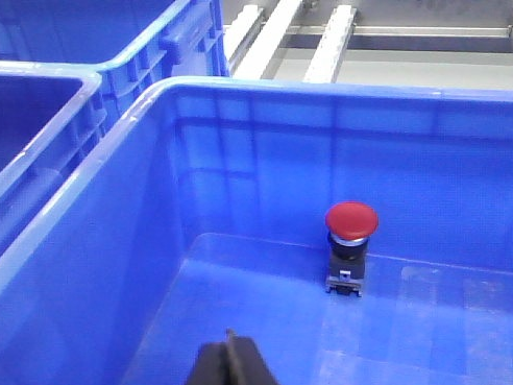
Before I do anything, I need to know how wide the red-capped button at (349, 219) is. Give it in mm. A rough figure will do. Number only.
36

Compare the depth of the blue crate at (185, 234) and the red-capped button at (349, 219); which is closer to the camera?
red-capped button

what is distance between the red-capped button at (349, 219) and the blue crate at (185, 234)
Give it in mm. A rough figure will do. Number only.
152

